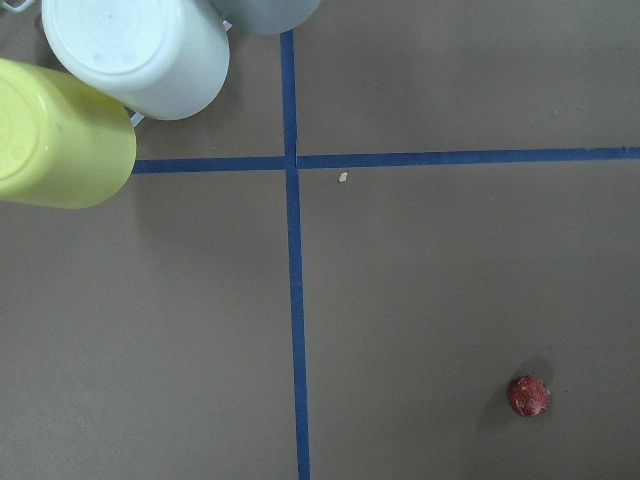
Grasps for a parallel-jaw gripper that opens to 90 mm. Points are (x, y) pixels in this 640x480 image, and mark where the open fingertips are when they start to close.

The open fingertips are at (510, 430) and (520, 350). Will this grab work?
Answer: Yes

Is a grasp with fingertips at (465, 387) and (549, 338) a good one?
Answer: No

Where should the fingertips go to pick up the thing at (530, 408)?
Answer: [[485, 413], [558, 366]]

